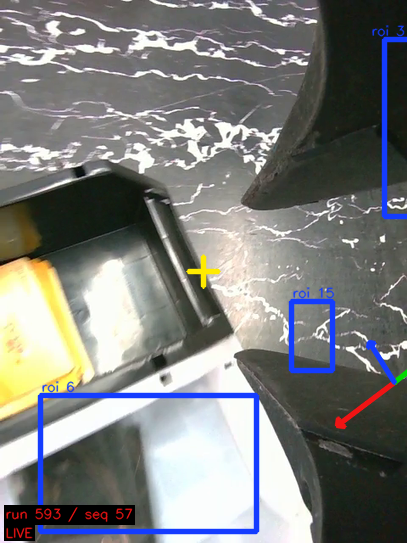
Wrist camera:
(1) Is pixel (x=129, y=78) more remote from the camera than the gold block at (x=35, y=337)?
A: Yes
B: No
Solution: A
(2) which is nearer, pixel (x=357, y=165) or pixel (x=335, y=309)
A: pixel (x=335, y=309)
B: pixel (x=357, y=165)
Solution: B
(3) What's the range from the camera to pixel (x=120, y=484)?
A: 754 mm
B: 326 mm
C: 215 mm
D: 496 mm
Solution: C
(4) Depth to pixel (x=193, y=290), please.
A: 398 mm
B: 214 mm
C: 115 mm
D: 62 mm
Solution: B
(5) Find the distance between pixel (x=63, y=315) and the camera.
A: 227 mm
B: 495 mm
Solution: A
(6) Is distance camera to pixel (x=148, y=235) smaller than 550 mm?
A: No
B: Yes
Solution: B
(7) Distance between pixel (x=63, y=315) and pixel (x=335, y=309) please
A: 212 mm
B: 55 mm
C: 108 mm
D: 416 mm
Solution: A
